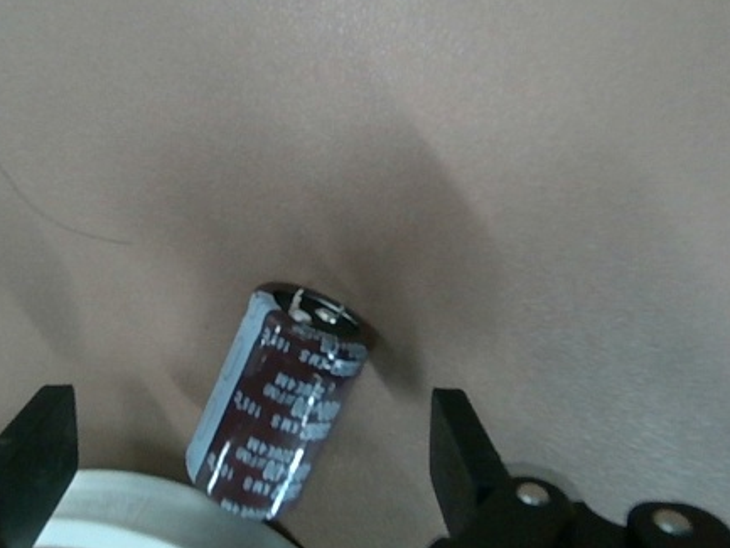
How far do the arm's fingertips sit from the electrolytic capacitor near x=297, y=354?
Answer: ~37 millimeters
